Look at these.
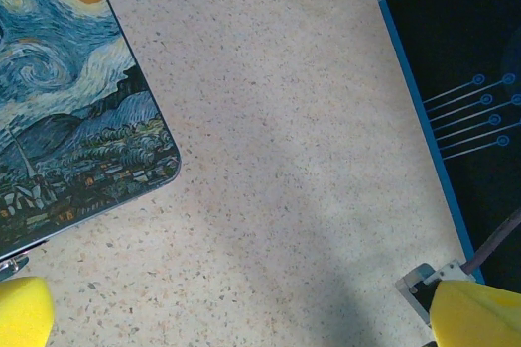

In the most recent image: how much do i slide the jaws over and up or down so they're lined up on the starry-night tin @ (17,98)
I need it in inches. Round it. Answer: Left: 4 in / up: 1 in.
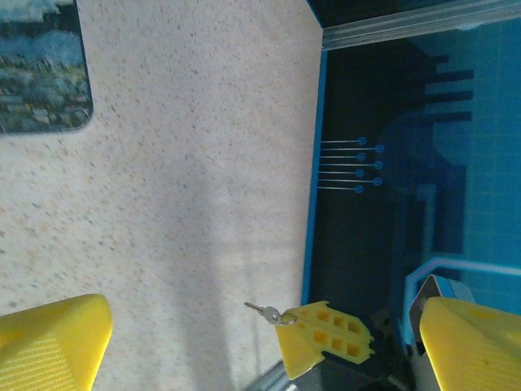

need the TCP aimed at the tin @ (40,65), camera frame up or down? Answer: Up.
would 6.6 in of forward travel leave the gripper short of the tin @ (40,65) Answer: No.
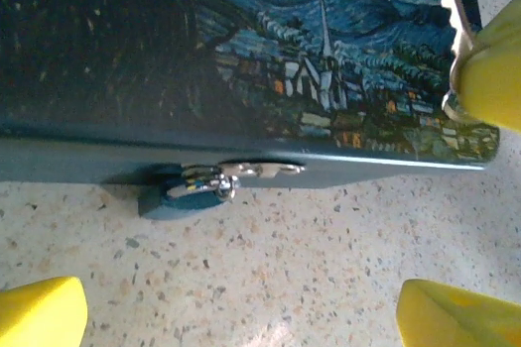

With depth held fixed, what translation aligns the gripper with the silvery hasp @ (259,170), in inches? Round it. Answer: Right: 0 in / up: 1 in.
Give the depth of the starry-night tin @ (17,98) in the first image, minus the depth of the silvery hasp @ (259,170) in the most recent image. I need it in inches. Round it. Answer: 3 in.
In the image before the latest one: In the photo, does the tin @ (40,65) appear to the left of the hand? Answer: Yes.
